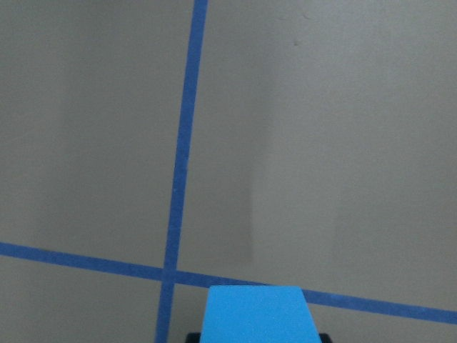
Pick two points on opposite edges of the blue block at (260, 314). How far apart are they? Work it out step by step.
Physical size ~ 4.8 cm
Endpoints: (205, 314), (310, 314)
Apparent size = 310 - 205 = 105 px
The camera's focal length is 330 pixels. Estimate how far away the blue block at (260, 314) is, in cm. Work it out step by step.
Distance = focal length * physical size / apparent size = 330 * 4.8 / 105 = 15.1 cm
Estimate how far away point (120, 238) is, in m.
0.252
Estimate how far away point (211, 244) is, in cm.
25.1
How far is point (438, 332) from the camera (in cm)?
25.0
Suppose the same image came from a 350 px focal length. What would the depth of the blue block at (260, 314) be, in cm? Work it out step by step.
Distance = focal length * physical size / apparent size = 350 * 4.8 / 105 = 16.0 cm
